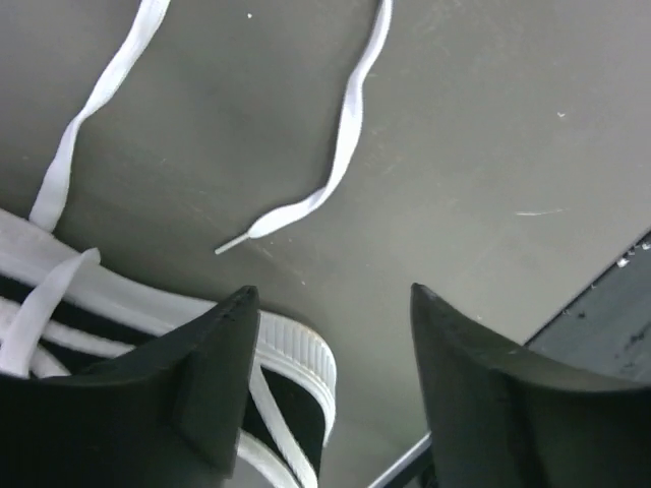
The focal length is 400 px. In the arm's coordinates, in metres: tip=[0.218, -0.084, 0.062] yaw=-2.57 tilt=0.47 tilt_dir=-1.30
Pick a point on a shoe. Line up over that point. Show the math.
Shoe: pixel (89, 314)
Spot straight below the gripper: (318, 239)
Offset right in the picture ≈ -0.092 m
Offset up in the picture ≈ -0.004 m
Picture right, in the arm's axes = (cos(yaw), sin(yaw)) = (cos(-2.57), sin(-2.57)) = (-0.841, -0.541)
Picture up, in the arm's axes = (-sin(yaw), cos(yaw)) = (0.541, -0.841)
Move = offset right * picture right + offset up * picture up = -0.092 * (-0.841, -0.541) + (-0.004) * (0.541, -0.841) = (0.075, 0.053) m
Goal = tip + move = (0.218, -0.084) + (0.075, 0.053) = (0.293, -0.031) m
Length of the move = sqrt(0.075^2 + 0.053^2) = 0.092 m
Already lined up (within 0.02 m)? 0.092 >= 0.02, so no
